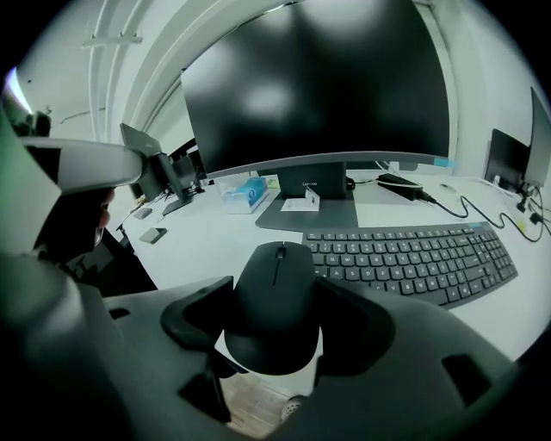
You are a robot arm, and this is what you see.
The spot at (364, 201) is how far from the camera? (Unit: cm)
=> 28.3 centimeters.
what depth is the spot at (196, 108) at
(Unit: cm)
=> 23.7 centimeters.
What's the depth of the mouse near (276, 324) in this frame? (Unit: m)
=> 0.072 meters.
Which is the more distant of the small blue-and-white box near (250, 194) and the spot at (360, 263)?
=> The small blue-and-white box near (250, 194).
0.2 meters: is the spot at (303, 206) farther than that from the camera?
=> Yes.
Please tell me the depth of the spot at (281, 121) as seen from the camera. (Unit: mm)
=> 196 millimeters.
